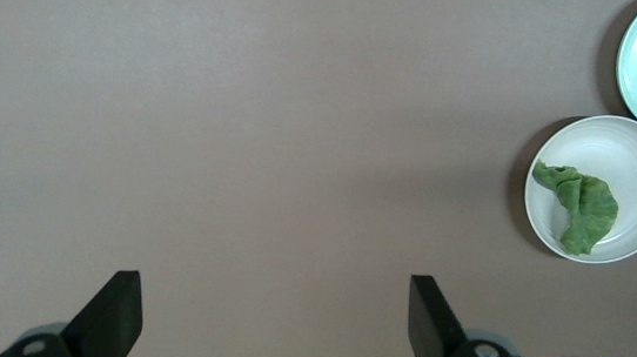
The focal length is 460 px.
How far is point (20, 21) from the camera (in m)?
0.60
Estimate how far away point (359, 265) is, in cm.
63.0
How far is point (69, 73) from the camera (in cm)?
60.4
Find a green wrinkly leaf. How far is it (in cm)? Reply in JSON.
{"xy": [587, 197], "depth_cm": 58.3}
